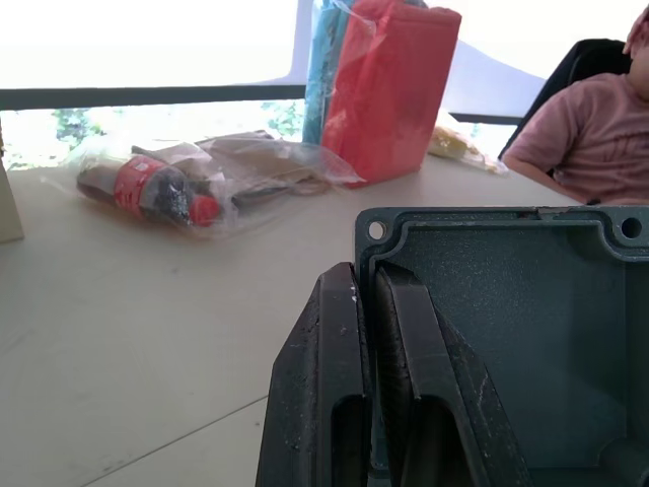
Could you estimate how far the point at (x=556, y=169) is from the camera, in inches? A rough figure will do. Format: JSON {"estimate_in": 39}
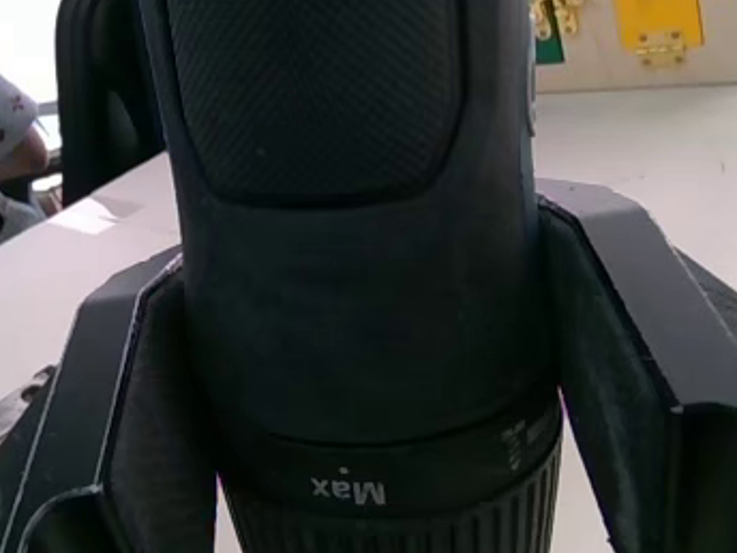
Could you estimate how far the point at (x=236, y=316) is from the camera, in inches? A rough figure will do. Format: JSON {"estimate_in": 3}
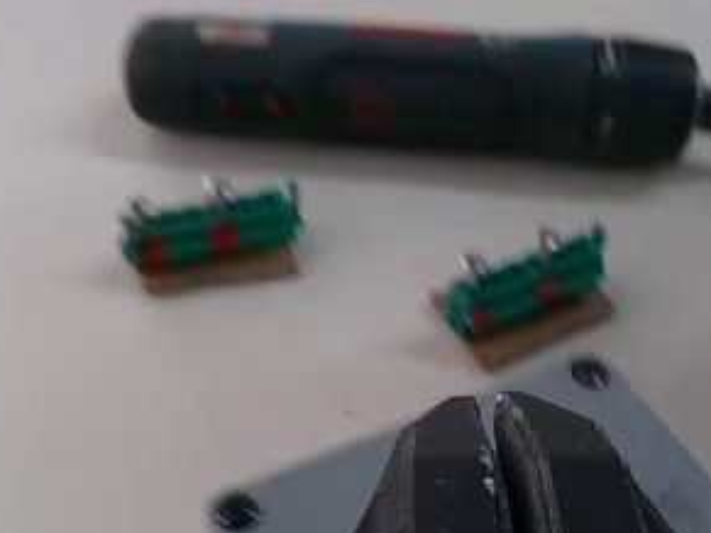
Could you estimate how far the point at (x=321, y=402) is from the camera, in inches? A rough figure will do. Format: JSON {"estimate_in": 9}
